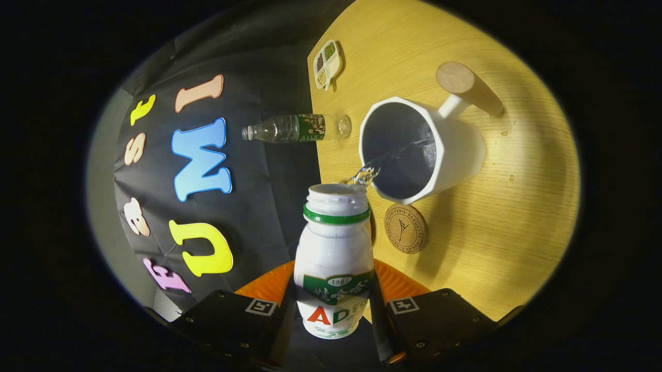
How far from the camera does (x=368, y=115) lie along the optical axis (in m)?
0.106

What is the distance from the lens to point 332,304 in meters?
0.090

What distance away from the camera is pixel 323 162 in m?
0.527

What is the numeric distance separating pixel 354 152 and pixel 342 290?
0.311 metres

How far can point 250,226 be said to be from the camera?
1.990ft

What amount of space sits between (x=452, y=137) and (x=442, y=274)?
0.213 metres

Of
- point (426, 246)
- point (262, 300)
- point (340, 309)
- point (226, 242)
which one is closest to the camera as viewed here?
point (262, 300)

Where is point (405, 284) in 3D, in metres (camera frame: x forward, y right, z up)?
(0.089, 0.046, -0.069)

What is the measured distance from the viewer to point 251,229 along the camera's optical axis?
1.996ft

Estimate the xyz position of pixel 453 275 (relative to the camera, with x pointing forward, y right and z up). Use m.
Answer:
(0.156, 0.156, -0.126)

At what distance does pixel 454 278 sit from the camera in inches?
6.08

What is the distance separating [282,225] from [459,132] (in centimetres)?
66.5

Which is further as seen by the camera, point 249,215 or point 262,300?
point 249,215

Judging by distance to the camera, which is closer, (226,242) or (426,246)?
(426,246)

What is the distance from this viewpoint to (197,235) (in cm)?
52.7

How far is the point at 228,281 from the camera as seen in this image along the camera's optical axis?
1.867 ft

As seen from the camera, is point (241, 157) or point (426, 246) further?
point (241, 157)

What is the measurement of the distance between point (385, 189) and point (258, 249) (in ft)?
2.224

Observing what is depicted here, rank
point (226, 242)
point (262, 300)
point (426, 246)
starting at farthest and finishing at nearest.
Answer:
point (226, 242)
point (426, 246)
point (262, 300)

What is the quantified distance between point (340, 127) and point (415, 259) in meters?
0.306

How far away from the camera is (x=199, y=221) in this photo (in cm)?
53.7

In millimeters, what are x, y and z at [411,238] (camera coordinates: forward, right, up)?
(221, 110, -77)

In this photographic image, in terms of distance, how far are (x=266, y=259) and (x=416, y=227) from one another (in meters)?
0.643
